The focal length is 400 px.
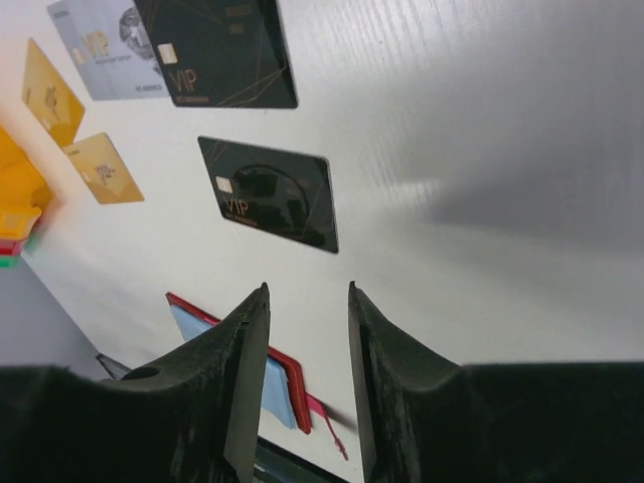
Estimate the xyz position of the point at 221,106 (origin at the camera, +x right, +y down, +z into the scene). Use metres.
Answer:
(-0.049, -0.066, 0.188)

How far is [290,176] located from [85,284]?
0.485 meters

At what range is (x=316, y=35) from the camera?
0.140 meters

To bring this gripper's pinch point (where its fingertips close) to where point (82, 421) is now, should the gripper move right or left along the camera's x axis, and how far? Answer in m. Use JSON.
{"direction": "left", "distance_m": 0.019}

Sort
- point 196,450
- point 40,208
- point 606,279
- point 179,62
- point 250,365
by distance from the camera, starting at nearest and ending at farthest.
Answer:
1. point 196,450
2. point 250,365
3. point 606,279
4. point 179,62
5. point 40,208

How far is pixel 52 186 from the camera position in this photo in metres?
0.391

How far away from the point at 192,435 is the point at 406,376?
37 mm

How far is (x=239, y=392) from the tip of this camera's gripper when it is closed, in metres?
0.057

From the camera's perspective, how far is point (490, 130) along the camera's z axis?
0.124 m

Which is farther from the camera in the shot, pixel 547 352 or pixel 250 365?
pixel 547 352

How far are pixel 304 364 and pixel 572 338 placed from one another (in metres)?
0.189

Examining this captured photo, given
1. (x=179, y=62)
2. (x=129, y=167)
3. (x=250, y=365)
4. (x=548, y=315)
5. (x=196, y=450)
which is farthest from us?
(x=129, y=167)

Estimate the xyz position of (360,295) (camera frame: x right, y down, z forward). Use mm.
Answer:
(12, 17, 132)

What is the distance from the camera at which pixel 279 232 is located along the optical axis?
0.718 ft

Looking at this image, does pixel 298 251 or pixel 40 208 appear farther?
pixel 40 208

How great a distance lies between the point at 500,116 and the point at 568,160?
2.4 cm

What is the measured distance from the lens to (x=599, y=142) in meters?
0.110

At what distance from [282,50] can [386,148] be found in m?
0.055

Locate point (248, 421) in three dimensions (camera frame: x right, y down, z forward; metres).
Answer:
(-0.021, 0.048, 0.106)

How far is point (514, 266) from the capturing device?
0.147 meters

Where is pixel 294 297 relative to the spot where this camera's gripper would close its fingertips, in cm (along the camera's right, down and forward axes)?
(-1.3, 1.4, 9.9)

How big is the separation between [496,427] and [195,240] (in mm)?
272

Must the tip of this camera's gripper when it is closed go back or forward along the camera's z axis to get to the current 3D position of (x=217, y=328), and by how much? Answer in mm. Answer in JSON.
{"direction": "back", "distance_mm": 46}

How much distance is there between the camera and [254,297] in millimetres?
131

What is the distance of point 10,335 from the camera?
744mm

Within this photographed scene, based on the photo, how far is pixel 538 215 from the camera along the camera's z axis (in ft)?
0.430

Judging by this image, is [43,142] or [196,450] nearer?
[196,450]
